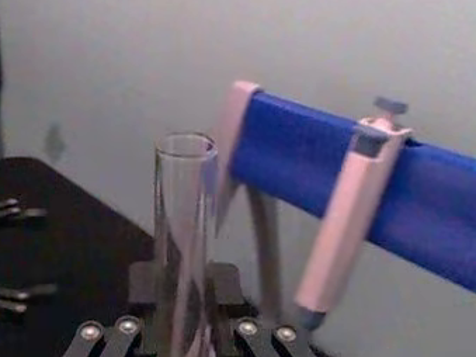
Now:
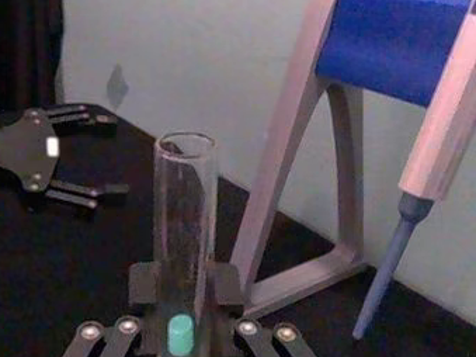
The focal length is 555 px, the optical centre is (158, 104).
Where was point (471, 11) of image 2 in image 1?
[352, 149]
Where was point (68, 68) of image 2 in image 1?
[7, 120]
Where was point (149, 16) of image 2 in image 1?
[84, 79]
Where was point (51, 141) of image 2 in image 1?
out of view
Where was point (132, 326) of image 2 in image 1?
on the gripper
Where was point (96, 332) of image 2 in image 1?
on the gripper
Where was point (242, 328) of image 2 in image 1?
on the gripper
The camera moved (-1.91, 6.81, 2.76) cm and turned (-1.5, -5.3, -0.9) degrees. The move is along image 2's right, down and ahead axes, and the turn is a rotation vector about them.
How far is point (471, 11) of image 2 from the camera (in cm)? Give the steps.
Match in image 1: (352, 149)
Lens distortion: small
Without the rotation = (352, 149) rotated by (1.5, 5.3, 0.9) degrees = (411, 139)
Shift in y = 139 − 11 = 128 px
Pixels from centre = 139 − 104 = 35 px
Depth = (focal length × move down − pixels from centre × move ahead) ÷ shift = (555 × 6.81 − 35 × 2.76) ÷ 128 = (3779.55 − 96.6) ÷ 128 = 3682.95 ÷ 128 = 28.8 cm
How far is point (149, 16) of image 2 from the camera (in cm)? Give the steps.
Match in image 1: (84, 79)
Lens distortion: small
Without the rotation = (84, 79) rotated by (1.5, 5.3, 0.9) degrees = (136, 64)
Shift in y = 64 − 16 = 48 px
Pixels from centre = 64 − 104 = -40 px
Depth = (focal length × move down − pixels from centre × move ahead) ÷ shift = (555 × 6.81 − (-40) × 2.76) ÷ 48 = (3779.55 − (-110.4)) ÷ 48 = 3889.95 ÷ 48 = 81.0 cm
